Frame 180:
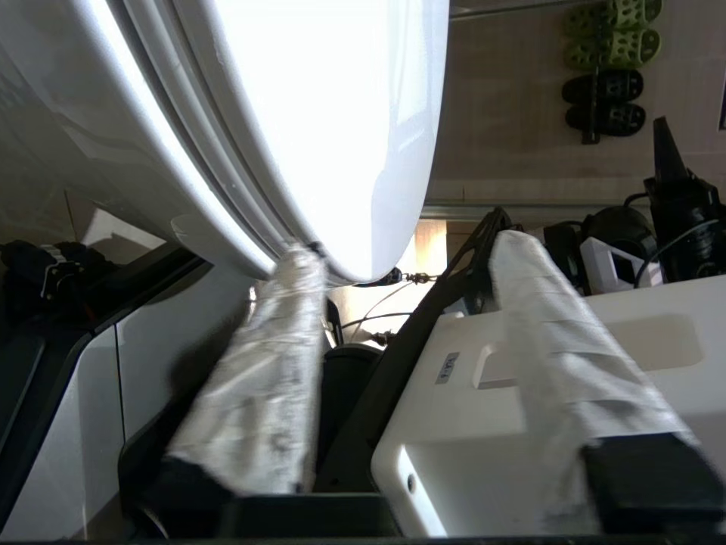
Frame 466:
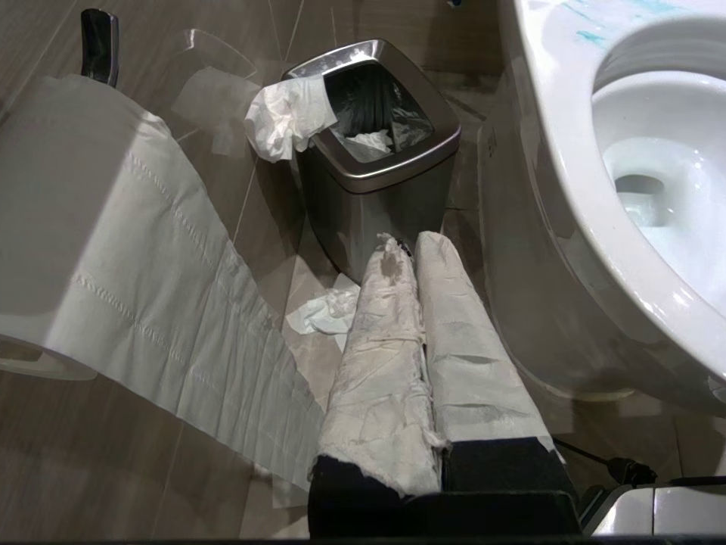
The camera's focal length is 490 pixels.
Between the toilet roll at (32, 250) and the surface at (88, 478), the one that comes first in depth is the toilet roll at (32, 250).
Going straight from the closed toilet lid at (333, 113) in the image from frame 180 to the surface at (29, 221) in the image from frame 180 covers 19 inches.
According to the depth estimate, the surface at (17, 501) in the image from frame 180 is 13 inches from the camera.
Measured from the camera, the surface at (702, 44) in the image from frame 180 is 52 inches away.
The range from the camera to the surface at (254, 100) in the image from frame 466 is 23 inches.
